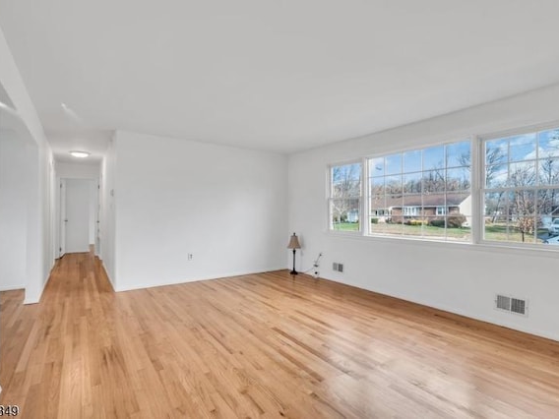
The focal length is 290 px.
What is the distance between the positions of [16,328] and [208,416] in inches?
110

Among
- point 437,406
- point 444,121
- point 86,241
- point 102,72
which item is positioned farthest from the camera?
point 86,241

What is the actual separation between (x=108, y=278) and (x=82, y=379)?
3764mm

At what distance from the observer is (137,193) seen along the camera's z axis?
489cm

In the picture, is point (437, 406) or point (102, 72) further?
point (102, 72)

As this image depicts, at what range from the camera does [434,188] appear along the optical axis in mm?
4153

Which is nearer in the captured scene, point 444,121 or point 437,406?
point 437,406

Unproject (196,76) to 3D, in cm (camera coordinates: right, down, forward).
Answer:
(-80, -129, 285)

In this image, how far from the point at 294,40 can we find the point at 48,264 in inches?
244

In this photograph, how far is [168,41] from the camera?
2276 mm

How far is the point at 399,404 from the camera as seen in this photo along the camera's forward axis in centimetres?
198

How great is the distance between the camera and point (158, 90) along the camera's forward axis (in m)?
3.21

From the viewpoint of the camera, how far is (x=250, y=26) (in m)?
2.09

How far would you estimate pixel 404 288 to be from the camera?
433 centimetres

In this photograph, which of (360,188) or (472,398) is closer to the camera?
(472,398)

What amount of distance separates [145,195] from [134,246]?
33.9 inches

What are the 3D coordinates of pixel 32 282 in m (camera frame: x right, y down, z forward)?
(-3.40, 1.01, 4.08)

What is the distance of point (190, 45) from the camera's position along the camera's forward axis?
2.33 metres

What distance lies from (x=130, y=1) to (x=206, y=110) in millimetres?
1980

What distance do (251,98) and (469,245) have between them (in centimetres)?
320

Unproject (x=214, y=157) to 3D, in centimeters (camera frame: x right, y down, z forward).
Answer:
(-127, -100, 572)

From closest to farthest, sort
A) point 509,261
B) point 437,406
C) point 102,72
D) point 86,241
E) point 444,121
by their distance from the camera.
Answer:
point 437,406 < point 102,72 < point 509,261 < point 444,121 < point 86,241

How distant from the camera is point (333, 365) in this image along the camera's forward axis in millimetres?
2479
